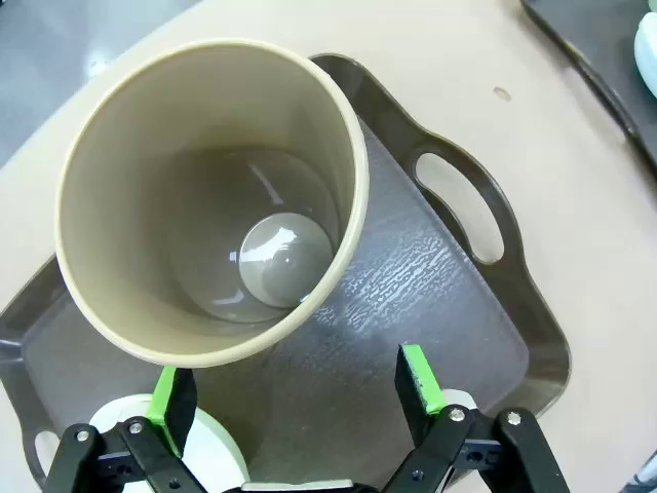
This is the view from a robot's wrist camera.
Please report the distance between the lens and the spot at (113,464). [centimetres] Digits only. 8.0
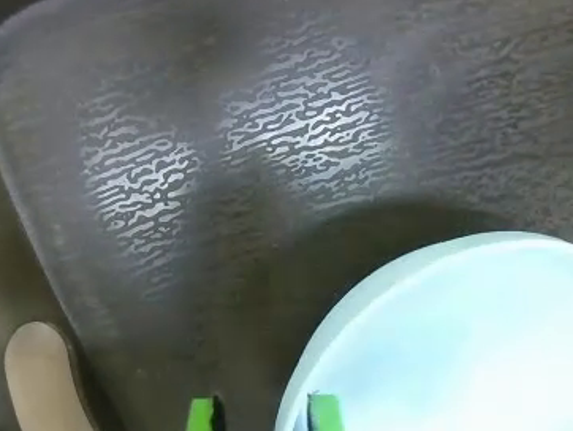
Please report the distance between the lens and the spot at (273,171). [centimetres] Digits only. 16.5
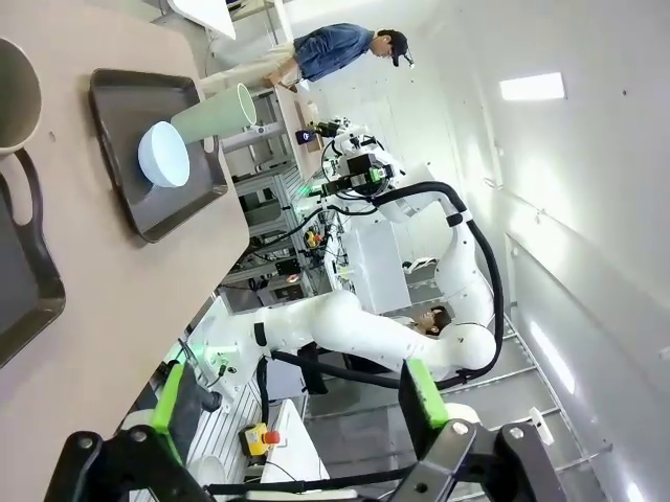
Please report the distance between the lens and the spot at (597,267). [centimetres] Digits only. 213.0
